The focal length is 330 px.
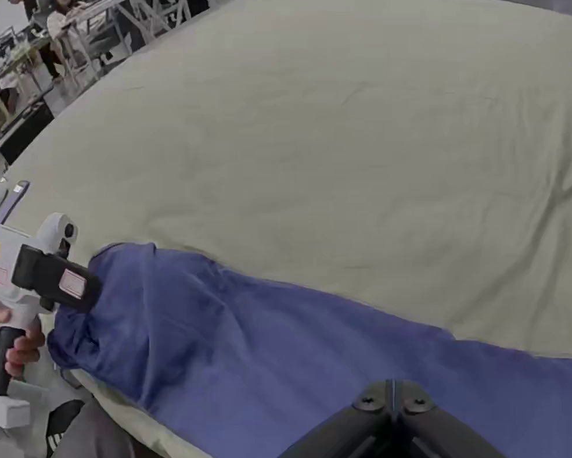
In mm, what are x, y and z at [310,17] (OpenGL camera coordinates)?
(34, 653, -901)

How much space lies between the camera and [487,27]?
2.173 feet

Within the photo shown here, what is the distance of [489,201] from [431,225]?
7.9cm

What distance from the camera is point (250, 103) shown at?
1.916 feet

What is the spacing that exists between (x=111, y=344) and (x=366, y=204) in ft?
1.075

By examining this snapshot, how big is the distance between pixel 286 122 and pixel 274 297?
302mm

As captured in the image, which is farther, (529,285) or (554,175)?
(554,175)

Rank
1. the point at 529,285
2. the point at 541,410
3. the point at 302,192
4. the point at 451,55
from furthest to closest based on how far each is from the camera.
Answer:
the point at 451,55 → the point at 302,192 → the point at 529,285 → the point at 541,410

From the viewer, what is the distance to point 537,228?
27.8 centimetres

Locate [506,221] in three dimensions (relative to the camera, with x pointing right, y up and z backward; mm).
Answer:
(233, 9, -296)

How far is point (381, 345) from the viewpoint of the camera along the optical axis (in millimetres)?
258

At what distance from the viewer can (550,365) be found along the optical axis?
197 millimetres

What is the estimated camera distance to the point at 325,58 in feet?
2.119

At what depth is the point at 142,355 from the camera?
0.311 meters

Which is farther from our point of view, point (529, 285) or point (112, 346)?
point (112, 346)

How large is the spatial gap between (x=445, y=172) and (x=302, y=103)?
0.928ft

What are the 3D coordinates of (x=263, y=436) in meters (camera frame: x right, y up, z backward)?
(-0.029, -0.166, -0.240)

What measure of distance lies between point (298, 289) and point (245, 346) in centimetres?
7.4

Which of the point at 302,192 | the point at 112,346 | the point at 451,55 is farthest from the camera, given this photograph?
the point at 451,55

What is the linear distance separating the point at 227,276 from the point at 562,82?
2.231ft

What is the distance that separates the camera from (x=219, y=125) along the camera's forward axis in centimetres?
55.7

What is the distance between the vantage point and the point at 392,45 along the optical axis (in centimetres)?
63.8

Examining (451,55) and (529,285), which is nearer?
(529,285)
